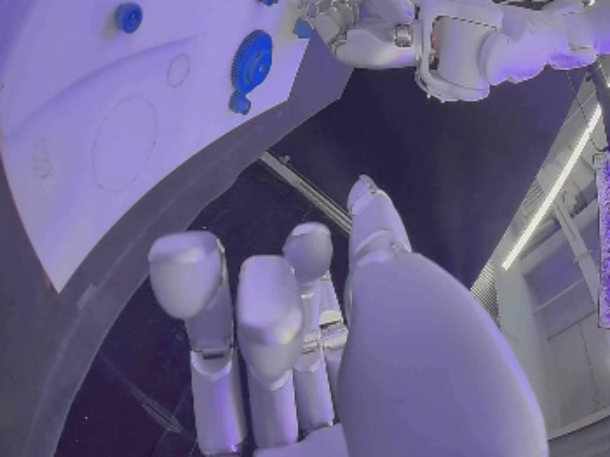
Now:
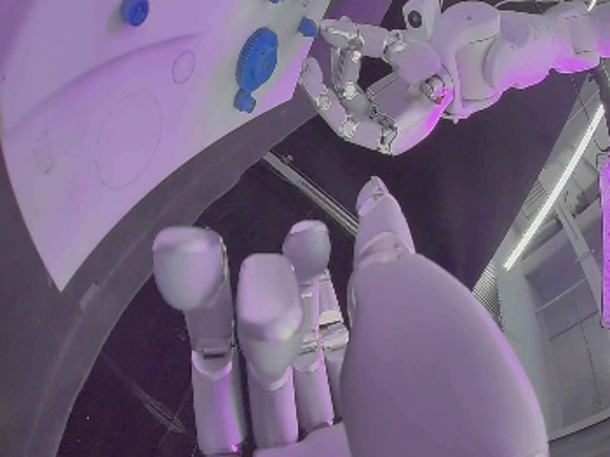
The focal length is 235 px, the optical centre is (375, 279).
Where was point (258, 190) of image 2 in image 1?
[256, 191]
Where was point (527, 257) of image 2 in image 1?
[525, 256]
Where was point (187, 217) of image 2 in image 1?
[184, 218]
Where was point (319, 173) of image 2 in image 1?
[317, 173]
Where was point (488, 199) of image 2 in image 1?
[486, 199]
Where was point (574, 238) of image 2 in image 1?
[572, 238]
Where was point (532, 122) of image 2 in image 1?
[529, 123]
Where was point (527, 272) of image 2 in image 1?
[525, 272]
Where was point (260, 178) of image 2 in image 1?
[258, 179]
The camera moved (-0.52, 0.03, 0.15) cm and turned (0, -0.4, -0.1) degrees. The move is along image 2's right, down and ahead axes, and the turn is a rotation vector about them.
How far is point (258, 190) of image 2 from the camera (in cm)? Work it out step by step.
In image 1: (256, 191)
Lens distortion: too large to triangulate
Depth by eye ≈ 79.0 cm
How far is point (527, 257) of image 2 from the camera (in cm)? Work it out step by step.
In image 1: (525, 256)
Lens distortion: too large to triangulate
Depth by eye ≈ 284.6 cm
